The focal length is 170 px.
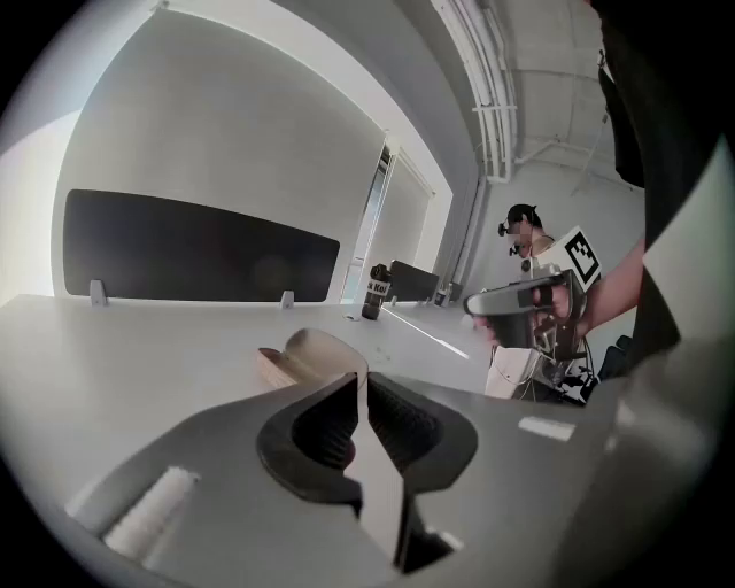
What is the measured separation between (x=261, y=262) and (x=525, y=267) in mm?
578

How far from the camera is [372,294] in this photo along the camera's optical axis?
656 mm

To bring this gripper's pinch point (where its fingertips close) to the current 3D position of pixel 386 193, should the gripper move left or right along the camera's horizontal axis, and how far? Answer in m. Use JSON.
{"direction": "right", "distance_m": 0.108}

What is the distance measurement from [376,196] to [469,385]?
1.059 meters

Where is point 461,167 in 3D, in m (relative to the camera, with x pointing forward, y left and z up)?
(1.338, -0.905, 1.226)

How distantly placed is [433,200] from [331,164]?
1.121 m

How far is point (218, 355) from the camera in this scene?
0.816ft

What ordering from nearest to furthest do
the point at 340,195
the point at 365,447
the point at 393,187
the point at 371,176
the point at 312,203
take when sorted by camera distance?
1. the point at 365,447
2. the point at 312,203
3. the point at 340,195
4. the point at 371,176
5. the point at 393,187

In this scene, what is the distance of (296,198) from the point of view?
602mm

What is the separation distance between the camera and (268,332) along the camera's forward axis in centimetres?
37.7

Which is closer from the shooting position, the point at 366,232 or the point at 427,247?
the point at 366,232

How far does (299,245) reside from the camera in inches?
19.60

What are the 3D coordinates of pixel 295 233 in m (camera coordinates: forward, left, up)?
(0.475, 0.213, 0.176)

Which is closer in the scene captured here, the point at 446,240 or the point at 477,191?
the point at 446,240

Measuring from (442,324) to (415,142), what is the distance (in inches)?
43.10

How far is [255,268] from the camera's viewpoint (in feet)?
1.406

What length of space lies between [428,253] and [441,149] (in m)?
0.851

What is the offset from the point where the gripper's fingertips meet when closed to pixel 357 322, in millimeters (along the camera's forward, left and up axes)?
(511, 44, -52)

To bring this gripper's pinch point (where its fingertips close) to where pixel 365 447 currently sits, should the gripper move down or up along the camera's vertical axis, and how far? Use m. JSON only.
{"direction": "down", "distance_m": 0.150}

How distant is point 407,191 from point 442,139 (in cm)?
48.5

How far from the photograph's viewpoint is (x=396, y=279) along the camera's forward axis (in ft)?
3.168

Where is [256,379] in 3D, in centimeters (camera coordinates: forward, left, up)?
(24.0, 18.3, -14.3)

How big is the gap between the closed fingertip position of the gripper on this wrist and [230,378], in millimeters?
267

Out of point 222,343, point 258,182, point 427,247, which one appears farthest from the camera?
point 427,247

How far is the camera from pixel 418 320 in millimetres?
864

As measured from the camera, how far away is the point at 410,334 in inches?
25.63

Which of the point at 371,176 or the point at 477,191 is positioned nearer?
the point at 371,176
